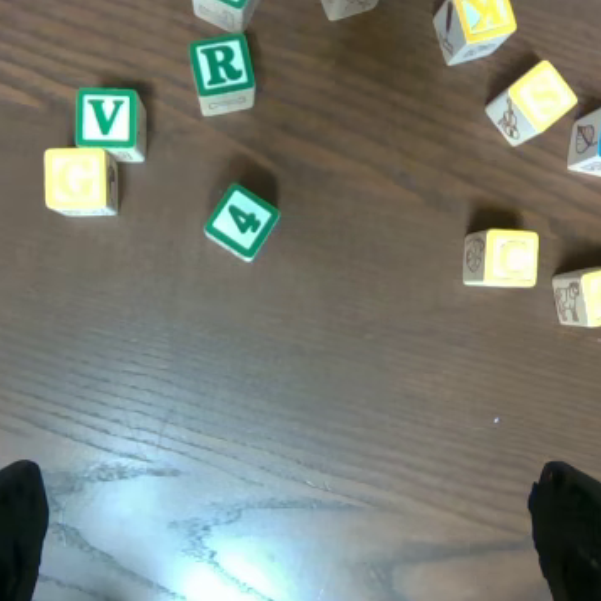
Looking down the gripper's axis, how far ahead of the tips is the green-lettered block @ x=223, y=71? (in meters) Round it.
roughly 0.23 meters
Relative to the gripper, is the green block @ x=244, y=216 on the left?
yep
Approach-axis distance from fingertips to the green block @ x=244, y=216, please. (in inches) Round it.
roughly 8 inches
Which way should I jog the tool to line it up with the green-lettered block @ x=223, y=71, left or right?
left
